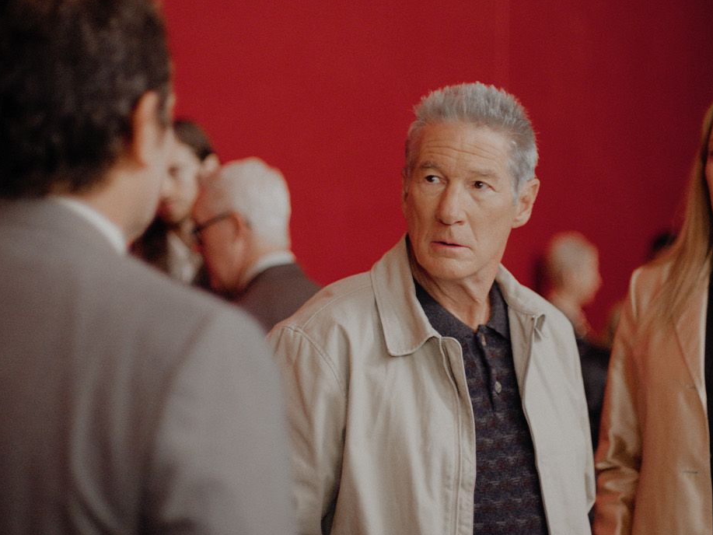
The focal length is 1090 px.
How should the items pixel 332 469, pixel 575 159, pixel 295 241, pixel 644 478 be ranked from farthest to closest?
1. pixel 575 159
2. pixel 295 241
3. pixel 644 478
4. pixel 332 469

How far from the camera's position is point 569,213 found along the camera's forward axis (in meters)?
6.32

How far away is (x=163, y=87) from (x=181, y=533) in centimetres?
47

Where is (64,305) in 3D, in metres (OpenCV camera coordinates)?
(-0.28, 0.04, 1.08)

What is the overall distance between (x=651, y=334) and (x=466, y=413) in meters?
0.72

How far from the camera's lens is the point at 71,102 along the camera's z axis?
3.65 ft

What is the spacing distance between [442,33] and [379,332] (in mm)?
3125

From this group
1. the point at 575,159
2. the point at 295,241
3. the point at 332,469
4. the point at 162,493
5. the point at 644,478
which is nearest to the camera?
the point at 162,493

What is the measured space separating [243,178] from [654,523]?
5.56 ft

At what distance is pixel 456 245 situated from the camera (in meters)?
2.12

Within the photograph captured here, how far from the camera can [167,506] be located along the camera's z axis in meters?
1.03

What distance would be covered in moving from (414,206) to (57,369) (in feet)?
3.91

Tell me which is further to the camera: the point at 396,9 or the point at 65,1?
the point at 396,9

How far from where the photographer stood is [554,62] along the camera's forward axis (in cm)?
604

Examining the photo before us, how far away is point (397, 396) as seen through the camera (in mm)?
1987

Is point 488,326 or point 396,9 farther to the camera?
point 396,9

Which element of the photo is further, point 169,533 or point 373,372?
point 373,372

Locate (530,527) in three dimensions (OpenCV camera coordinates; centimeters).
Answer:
(33, 49, 204)

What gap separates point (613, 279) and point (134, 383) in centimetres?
623

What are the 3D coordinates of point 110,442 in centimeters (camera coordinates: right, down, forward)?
(-23, 17, 105)

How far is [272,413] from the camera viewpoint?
1.10 meters

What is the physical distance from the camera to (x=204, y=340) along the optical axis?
3.50ft

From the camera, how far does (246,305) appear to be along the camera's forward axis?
318cm
